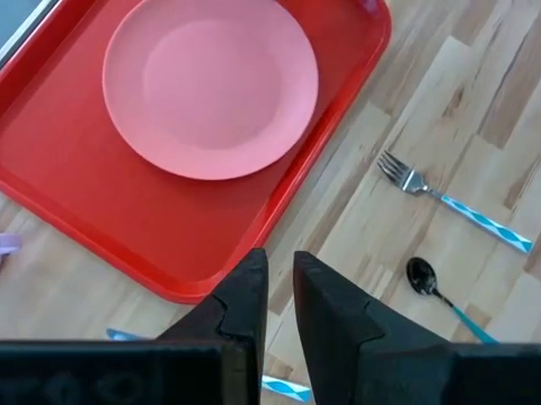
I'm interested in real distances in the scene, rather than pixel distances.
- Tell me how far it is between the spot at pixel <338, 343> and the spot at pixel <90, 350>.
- approximately 48mm
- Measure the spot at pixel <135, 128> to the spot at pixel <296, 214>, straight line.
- approximately 210mm
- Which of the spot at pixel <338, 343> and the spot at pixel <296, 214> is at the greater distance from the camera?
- the spot at pixel <296, 214>
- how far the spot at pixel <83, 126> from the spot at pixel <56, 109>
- approximately 38mm
